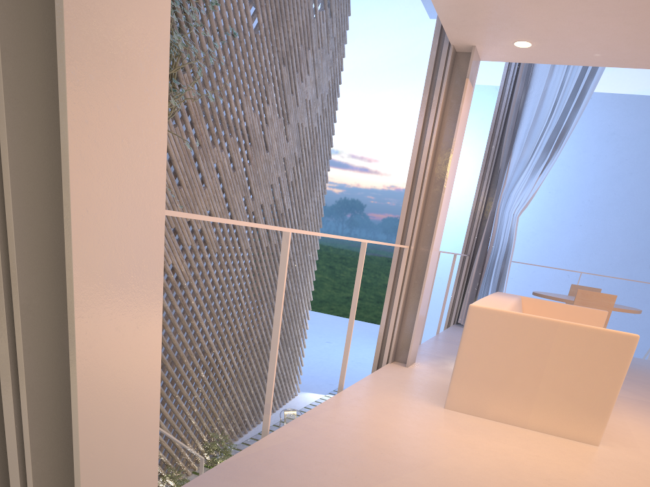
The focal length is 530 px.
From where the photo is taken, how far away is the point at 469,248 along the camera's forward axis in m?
4.06

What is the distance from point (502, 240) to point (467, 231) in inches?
9.7

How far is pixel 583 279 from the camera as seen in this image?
9.44m

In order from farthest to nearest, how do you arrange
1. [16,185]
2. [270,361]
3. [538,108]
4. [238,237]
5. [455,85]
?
[238,237]
[538,108]
[455,85]
[270,361]
[16,185]

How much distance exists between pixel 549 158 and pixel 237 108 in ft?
6.79

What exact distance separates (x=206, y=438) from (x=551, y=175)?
779 centimetres

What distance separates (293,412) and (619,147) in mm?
7349

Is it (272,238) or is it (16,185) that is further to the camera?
(272,238)

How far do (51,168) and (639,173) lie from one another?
10.1m

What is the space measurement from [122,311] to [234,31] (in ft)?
11.7

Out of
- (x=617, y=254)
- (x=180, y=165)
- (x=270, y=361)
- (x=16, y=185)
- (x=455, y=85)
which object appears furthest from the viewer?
(x=617, y=254)

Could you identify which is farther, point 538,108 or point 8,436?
point 538,108

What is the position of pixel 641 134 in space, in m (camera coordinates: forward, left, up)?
(9.35, -4.79, 1.50)

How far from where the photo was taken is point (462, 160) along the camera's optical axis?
10317 mm

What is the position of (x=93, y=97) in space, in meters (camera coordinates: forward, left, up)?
(0.61, 0.23, 0.13)

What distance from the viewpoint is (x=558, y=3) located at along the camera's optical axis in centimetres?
186

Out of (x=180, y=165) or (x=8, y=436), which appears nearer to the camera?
(x=8, y=436)

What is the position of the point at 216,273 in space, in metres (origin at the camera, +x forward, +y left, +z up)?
(4.15, 0.80, -0.21)

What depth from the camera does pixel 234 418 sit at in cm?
475

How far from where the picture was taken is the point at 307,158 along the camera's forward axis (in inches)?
223

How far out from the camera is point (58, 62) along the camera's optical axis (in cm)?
58

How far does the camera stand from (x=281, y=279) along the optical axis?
50.7 inches

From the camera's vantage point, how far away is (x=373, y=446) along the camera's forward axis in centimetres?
129
